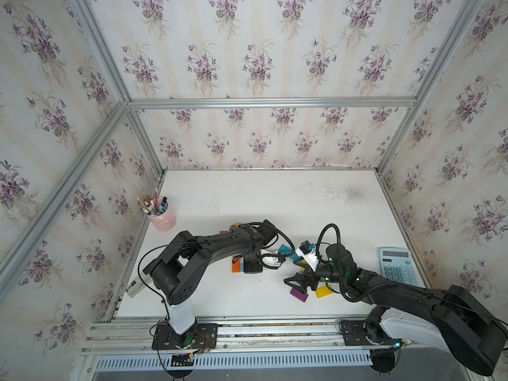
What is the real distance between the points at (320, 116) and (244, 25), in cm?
47.5
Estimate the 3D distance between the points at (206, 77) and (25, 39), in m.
0.51
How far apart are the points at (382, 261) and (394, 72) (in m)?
0.73
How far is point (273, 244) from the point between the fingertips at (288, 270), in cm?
11.1
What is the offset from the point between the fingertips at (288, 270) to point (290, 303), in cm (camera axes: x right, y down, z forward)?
0.8, 12.1, 1.5
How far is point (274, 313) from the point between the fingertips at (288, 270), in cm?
15.0
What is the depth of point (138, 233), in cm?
104.6
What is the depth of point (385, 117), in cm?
106.2
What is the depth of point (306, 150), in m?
1.21
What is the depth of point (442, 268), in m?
0.88
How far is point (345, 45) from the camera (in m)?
0.85
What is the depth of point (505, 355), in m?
0.65
